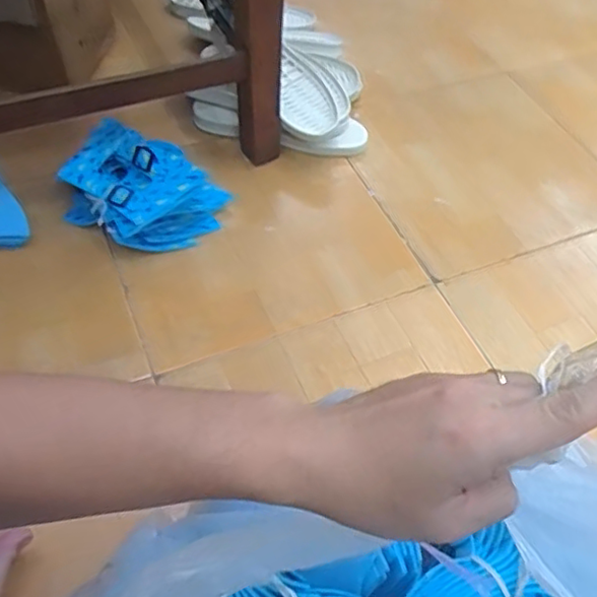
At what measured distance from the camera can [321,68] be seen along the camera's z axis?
1061 mm

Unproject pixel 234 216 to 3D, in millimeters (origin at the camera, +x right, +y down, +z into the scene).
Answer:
(-97, -123, 939)

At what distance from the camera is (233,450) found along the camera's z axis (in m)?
0.268

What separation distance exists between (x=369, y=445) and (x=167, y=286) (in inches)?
24.24

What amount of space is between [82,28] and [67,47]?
0.066 meters

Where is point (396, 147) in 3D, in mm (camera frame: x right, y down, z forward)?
(163, -250, 1038)

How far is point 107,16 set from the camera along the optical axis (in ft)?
3.850

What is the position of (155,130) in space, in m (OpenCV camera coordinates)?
(-0.236, -0.278, 1.034)

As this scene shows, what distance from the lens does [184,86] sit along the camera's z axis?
834 millimetres

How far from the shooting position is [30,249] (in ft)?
2.908

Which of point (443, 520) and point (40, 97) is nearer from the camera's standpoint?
point (443, 520)

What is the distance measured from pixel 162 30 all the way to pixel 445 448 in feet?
3.979

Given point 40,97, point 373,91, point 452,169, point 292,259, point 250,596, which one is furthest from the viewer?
point 373,91

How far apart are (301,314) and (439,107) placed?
0.539 meters

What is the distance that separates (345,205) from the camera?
0.967 metres

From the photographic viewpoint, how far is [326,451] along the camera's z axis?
0.266 meters

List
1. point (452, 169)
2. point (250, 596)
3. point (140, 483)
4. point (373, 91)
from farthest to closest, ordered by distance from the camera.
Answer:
point (373, 91)
point (452, 169)
point (250, 596)
point (140, 483)

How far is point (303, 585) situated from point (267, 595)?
0.101ft

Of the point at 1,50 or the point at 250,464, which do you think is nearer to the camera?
the point at 250,464

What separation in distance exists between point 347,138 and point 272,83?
184 mm

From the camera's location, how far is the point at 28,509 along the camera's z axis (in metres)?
0.286

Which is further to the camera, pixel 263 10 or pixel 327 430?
pixel 263 10

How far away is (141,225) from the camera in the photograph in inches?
33.25
